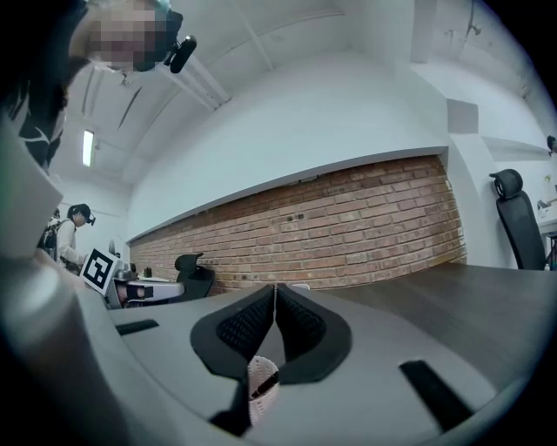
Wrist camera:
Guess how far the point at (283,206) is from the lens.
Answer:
87.3 cm
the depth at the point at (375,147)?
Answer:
57.9 cm
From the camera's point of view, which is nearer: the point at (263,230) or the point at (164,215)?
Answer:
the point at (263,230)
